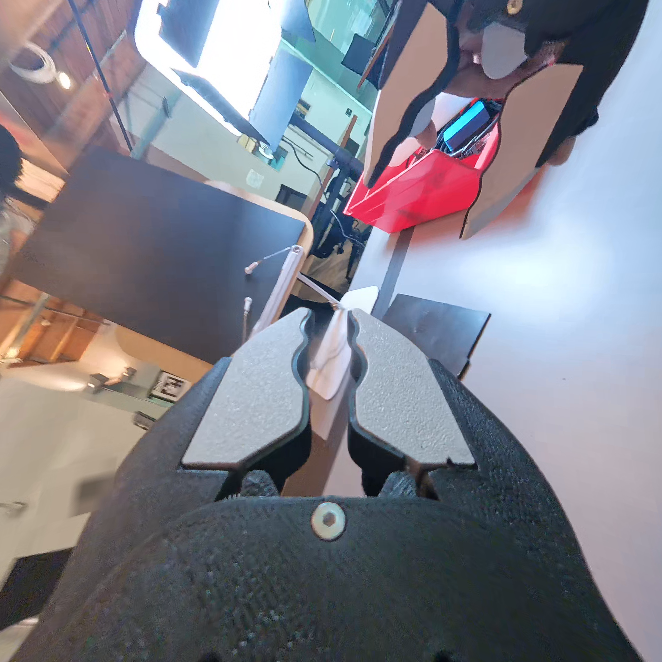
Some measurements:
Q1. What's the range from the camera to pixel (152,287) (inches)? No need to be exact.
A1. 18 in

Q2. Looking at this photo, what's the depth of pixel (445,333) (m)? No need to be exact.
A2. 0.31 m

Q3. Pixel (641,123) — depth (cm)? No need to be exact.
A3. 22 cm

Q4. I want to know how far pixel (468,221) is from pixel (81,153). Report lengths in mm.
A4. 4849 mm

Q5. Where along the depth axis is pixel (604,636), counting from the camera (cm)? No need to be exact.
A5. 4 cm

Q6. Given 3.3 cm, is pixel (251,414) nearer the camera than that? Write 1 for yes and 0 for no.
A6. 0

